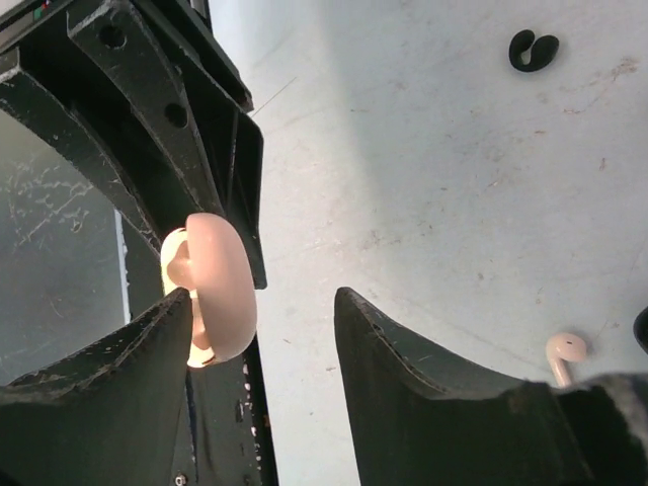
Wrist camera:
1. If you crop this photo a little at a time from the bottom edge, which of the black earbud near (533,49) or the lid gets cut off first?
The lid.
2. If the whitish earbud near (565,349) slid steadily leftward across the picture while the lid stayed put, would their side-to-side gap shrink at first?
Yes.
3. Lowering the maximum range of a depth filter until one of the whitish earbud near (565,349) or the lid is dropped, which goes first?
The whitish earbud.
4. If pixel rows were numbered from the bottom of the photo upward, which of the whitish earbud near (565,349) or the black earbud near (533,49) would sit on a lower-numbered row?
The whitish earbud.
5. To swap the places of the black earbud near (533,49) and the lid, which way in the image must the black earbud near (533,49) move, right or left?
Left.
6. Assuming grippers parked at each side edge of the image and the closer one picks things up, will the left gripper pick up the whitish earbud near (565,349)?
No.
